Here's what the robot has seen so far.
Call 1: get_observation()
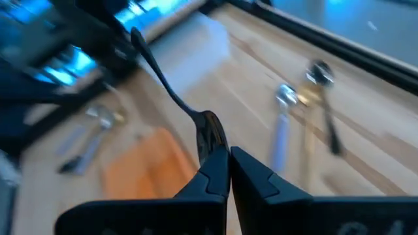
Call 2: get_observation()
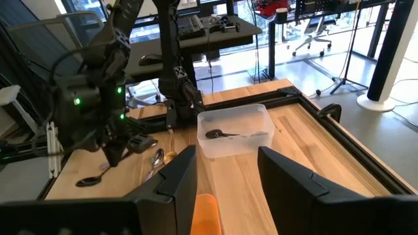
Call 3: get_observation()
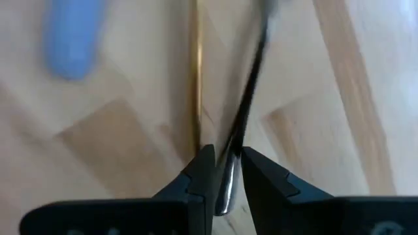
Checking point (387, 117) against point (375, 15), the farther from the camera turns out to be point (387, 117).
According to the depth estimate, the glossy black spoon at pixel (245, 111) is 10.7 centimetres from the camera.
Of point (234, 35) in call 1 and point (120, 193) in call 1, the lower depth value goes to point (120, 193) in call 1.
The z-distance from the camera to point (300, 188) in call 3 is 6.3 centimetres.
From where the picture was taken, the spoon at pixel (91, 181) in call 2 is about 52.6 centimetres away.
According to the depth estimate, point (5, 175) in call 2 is 59.7 centimetres from the camera.
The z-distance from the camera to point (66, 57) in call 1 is 87.4 centimetres.
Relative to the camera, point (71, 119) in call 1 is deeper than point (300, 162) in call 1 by 28.3 centimetres.
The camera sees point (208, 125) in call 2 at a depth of 62.1 centimetres.
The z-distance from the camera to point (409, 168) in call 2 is 141.0 centimetres.
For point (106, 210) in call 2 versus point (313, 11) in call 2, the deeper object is point (313, 11) in call 2.
